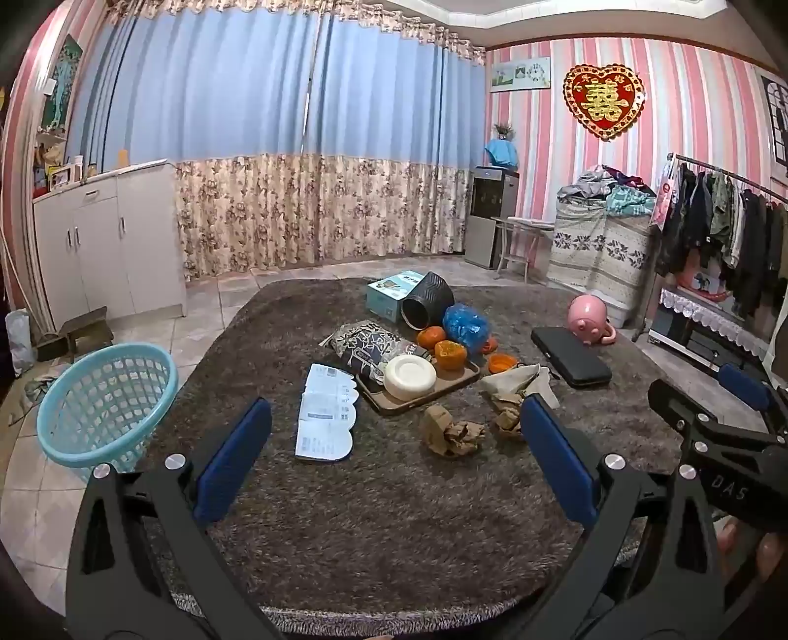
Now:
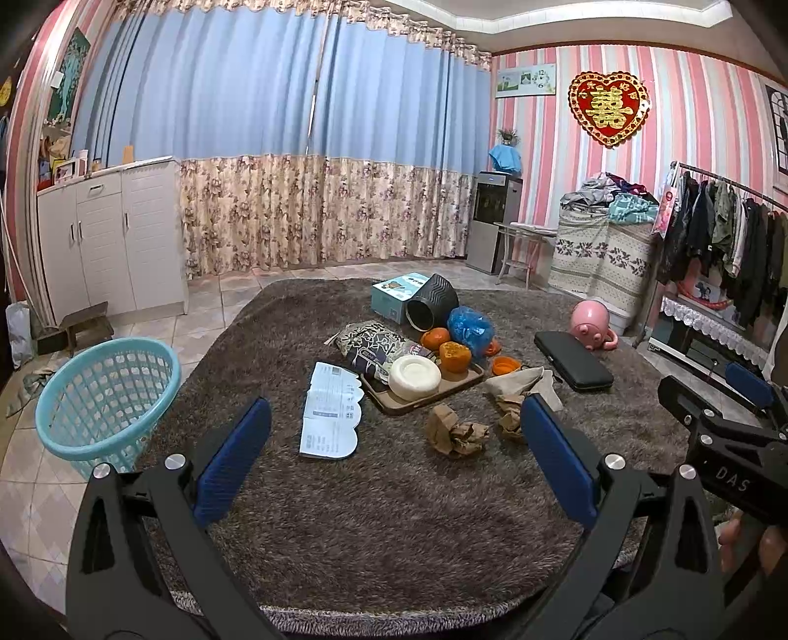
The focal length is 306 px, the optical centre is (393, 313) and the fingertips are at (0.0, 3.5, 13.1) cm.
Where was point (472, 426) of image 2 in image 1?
[467, 426]
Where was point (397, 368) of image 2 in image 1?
[392, 368]
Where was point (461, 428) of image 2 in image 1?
[456, 429]
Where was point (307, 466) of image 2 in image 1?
[303, 468]
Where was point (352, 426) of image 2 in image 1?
[347, 428]
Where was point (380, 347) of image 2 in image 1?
[375, 347]
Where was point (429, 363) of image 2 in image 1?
[424, 362]
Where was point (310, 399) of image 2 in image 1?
[305, 401]
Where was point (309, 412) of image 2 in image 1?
[304, 414]
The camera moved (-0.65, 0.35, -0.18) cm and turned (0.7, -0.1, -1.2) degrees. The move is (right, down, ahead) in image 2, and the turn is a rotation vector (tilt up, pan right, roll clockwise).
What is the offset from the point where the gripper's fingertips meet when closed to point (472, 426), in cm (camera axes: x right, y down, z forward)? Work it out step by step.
Match in image 1: (467, 426)
Lens distortion: small
Without the rotation = (467, 426) rotated by (-0.7, 0.1, 1.2) degrees = (465, 432)
Parallax in x = 465 - 472 = -7 px, too small to triangulate
Estimated depth ~ 25.0 cm
Right of the camera ~ 7.0 cm
Down from the camera ~ 9.9 cm
From the fingertips = (right, down, depth) - fingertips = (7.0, 9.9, 25.0) - (0.0, 3.5, 13.1) = (7.0, 6.4, 11.9) cm
Would the fingertips close on that exact spot? no
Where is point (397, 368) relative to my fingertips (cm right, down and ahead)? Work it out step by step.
Match in image 1: (392, 368)
Lens distortion: small
Without the rotation = (392, 368) rotated by (-0.7, 0.1, 1.2) degrees = (391, 372)
Parallax in x = 391 - 397 = -6 px, too small to triangulate
Estimated depth ~ 33.9 cm
Right of the camera = (x - centre x) * depth / focal length = (397 - 393) * 33.9 / 306 = 0.4 cm
Down from the camera = (y - centre y) * depth / focal length = (368 - 313) * 33.9 / 306 = 6.1 cm
From the fingertips = (right, down, depth) - fingertips = (0.4, 6.1, 33.9) - (0.0, 3.5, 13.1) = (0.4, 2.6, 20.8) cm
Would the fingertips close on that exact spot? no
